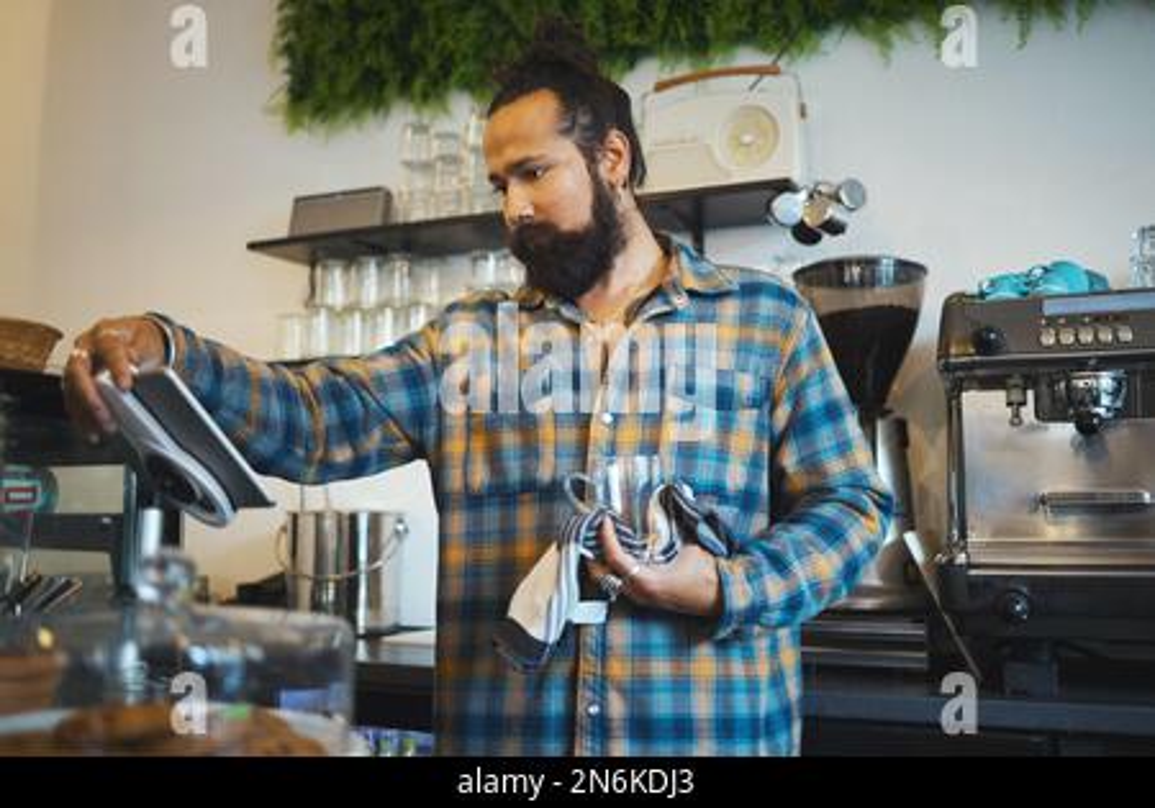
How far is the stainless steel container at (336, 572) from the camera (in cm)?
256.8
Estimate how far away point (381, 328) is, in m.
2.773
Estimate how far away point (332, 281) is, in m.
2.856
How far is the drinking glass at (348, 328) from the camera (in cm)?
282.4
